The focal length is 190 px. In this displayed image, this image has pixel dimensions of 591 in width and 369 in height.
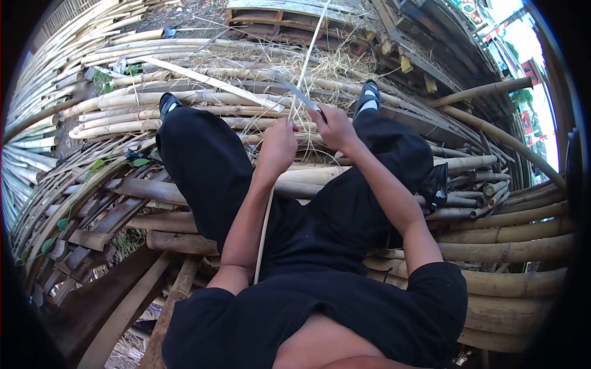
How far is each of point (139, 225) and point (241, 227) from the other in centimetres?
43.6

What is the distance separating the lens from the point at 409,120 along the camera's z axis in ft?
2.776

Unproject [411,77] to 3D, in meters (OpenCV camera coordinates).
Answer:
(1.040, -0.869, 1.235)

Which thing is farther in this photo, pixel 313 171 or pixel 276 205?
pixel 313 171

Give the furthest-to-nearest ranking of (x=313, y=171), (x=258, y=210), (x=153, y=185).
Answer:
1. (x=313, y=171)
2. (x=153, y=185)
3. (x=258, y=210)

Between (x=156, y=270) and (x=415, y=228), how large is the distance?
28.70 inches

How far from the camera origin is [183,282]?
41.9 cm

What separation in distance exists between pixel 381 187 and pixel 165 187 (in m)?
0.538

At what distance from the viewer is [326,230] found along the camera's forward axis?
1.390 feet

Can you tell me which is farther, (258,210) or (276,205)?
(276,205)

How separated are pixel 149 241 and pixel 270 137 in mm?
514

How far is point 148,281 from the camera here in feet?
1.230

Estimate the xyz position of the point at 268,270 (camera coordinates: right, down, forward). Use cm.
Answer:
(-4.8, 19.0, 35.0)

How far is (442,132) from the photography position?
0.918m

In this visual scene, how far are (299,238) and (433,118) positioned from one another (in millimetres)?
1171

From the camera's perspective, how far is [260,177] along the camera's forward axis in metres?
0.319

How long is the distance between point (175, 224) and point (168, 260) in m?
0.156

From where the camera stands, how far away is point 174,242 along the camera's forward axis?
0.479m

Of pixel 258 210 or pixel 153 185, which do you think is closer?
pixel 258 210

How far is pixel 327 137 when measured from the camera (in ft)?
1.221

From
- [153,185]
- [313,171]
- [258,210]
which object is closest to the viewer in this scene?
[258,210]

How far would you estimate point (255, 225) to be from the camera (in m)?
0.331

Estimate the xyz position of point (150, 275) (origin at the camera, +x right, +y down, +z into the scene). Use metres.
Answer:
(-0.442, 0.309, 0.403)
